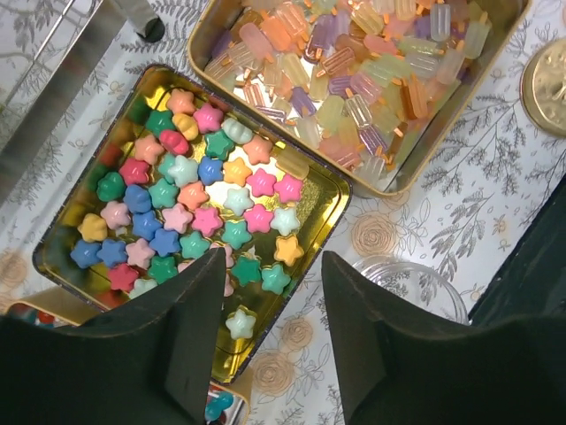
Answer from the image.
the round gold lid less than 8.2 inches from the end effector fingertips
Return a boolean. False
